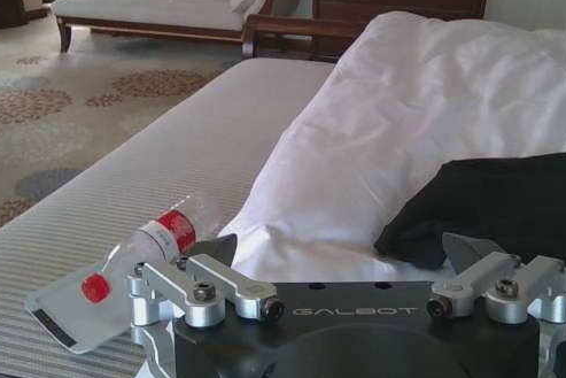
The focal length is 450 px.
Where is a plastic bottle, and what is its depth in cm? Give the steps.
Pixel: (168, 237)
Edge pixels: (83, 293), (214, 205)
Apparent size = sqrt((214 - 83)^2 + (293 - 205)^2) = 158 px
Physical size: about 21.3 cm
Distance from the camera = focal length * physical size / apparent size = 450 * 21.3 / 158 = 60.7 cm
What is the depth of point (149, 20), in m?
3.14
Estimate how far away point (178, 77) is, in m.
2.93
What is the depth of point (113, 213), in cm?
75.7
